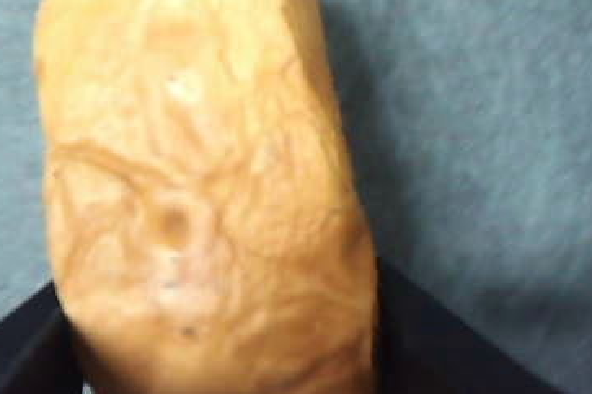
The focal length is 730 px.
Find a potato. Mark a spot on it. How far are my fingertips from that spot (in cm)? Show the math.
Where the fingertips would meet: at (231, 287), depth ≈ 12.3 cm
Potato: at (198, 196), depth ≈ 9.3 cm
Forward = object depth - fingertip depth = 9.3 - 12.3 = -3.0 cm
Right of the fingertips ≈ -0.4 cm
Down from the fingertips ≈ -1.9 cm
Total distance = √(forward² + right² + down²) = √((-3.0)² + (-0.4)² + (-1.9)²) = 3.6 cm
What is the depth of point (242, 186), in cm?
9.4
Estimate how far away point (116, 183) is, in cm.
9.6
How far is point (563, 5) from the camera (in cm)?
15.6
